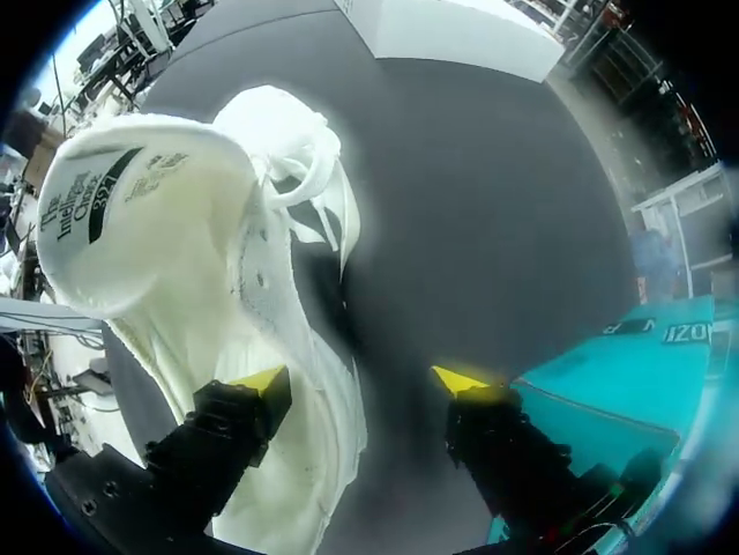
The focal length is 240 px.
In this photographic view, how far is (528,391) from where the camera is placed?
0.134m

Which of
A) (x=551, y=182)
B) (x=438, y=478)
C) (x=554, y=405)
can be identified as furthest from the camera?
(x=551, y=182)

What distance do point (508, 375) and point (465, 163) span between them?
0.182 meters

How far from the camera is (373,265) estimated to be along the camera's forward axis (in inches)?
6.62

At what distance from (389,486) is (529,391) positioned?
133 mm

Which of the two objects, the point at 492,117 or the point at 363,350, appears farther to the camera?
the point at 492,117

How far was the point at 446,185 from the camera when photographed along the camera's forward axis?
17.8 centimetres

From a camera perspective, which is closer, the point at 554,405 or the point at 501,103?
the point at 554,405

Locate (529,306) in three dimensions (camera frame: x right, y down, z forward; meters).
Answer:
(0.139, 0.022, 0.168)

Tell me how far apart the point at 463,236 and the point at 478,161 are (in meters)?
0.080

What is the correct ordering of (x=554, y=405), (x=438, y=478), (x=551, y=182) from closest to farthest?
1. (x=554, y=405)
2. (x=438, y=478)
3. (x=551, y=182)

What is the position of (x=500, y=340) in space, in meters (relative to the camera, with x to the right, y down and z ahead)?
(0.108, 0.047, 0.164)

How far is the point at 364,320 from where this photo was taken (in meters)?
0.163

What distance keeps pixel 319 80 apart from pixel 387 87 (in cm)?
7.3

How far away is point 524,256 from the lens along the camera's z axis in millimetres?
173

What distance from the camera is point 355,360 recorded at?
16.0 centimetres

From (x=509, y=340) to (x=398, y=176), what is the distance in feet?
0.515

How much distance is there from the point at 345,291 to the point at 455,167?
13.9cm

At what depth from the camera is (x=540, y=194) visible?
183 millimetres

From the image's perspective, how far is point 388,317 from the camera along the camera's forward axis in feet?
0.538

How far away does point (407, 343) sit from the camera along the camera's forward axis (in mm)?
162

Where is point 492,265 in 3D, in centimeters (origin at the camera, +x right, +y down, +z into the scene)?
(10.2, -1.2, 17.1)

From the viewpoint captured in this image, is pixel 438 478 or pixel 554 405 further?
pixel 438 478
